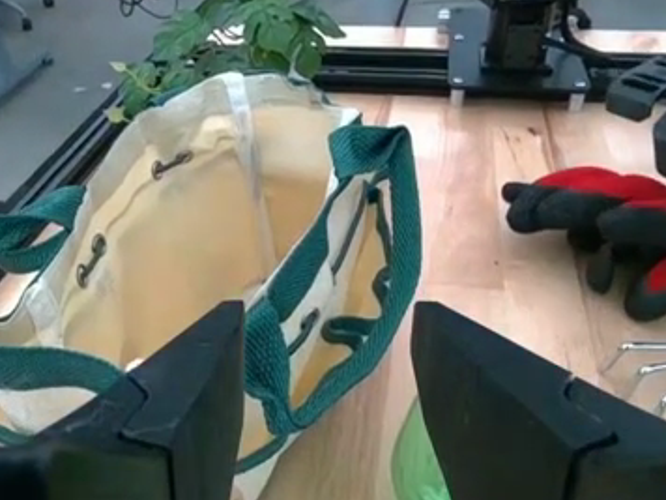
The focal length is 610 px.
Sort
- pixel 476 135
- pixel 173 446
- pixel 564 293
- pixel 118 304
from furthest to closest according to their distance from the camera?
pixel 476 135 > pixel 564 293 > pixel 118 304 > pixel 173 446

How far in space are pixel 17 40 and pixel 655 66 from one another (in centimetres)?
336.3

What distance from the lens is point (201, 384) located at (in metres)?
0.073

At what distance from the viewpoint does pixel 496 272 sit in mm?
410

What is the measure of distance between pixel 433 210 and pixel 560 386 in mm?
394

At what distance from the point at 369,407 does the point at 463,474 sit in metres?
0.249

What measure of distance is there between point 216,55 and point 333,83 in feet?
0.527

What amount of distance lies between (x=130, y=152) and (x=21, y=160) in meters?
2.165

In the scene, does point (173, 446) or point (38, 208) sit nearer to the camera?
point (173, 446)

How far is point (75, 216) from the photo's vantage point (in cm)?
22.1

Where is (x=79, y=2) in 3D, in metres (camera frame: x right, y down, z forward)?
(-1.520, -1.481, 3.444)

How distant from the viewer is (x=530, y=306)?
1.270 feet

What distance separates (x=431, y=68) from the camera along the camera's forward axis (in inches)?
24.65

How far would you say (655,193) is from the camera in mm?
374

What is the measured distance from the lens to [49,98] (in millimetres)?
2510

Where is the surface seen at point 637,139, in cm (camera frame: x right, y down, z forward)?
(25.6, -9.4, 53.4)

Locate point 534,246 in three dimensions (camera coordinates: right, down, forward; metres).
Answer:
(0.136, -0.003, 0.429)

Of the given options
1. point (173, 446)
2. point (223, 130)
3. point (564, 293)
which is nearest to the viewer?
point (173, 446)

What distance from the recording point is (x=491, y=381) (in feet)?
0.252

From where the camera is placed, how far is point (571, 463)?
2.43 inches

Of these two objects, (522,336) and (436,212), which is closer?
(522,336)

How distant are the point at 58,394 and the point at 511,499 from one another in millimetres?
146

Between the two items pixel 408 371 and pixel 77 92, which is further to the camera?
pixel 77 92
